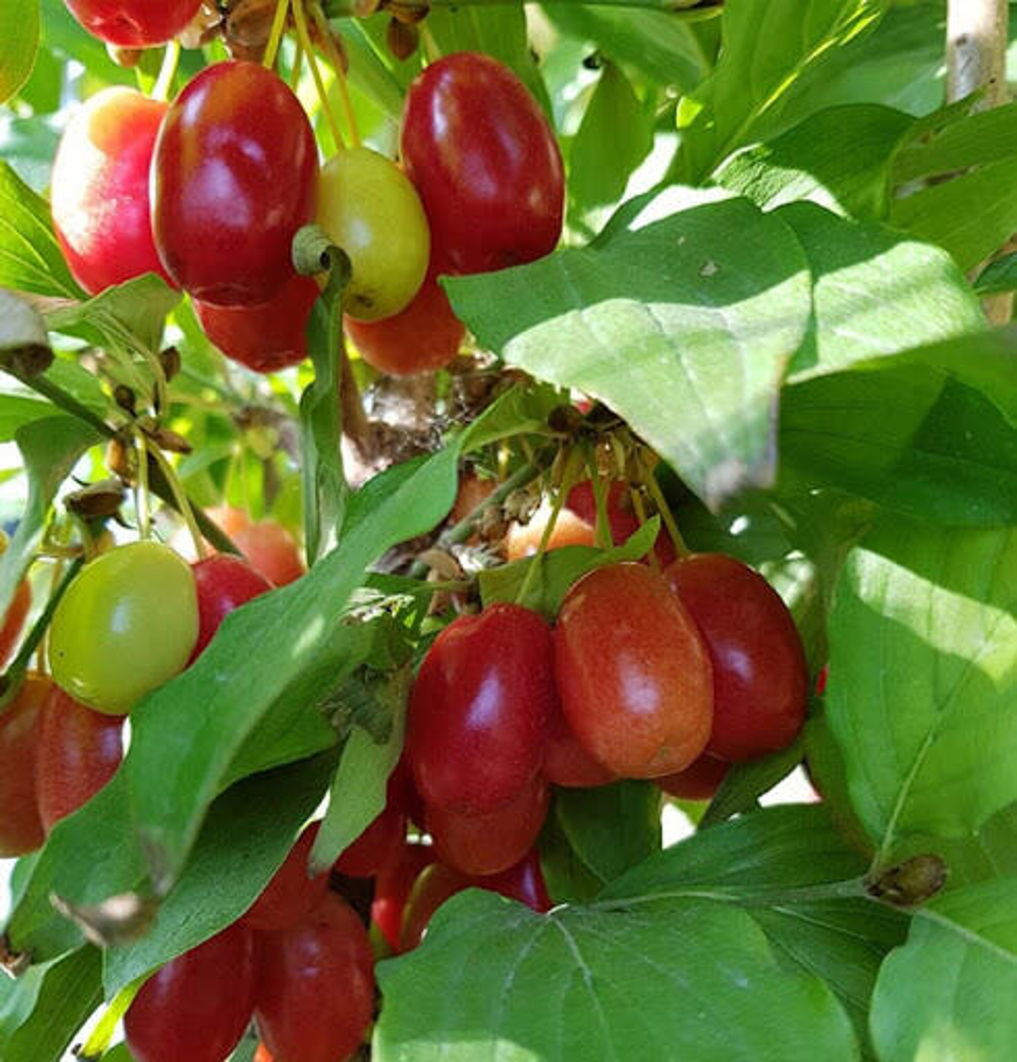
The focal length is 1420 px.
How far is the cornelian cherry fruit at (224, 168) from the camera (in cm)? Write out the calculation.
Endpoints: (232, 59), (230, 306)
Actual size ≈ 2.4 cm
Size in pixels = √((232 - 230)² + (306 - 59)²) = 247 px
Distance from the camera = focal length × actual size / size in pixels = 1420 × 2.4 / 247 = 13.8 cm
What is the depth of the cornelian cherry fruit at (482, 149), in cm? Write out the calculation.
Endpoints: (481, 54), (481, 273)
Actual size ≈ 2.3 cm
Size in pixels = 273 - 54 = 219 px
Distance from the camera = focal length × actual size / size in pixels = 1420 × 2.3 / 219 = 14.9 cm
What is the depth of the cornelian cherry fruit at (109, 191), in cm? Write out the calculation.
Endpoints: (106, 89), (109, 289)
Actual size ≈ 2.1 cm
Size in pixels = √((109 - 106)² + (289 - 89)²) = 200 px
Distance from the camera = focal length × actual size / size in pixels = 1420 × 2.1 / 200 = 14.9 cm
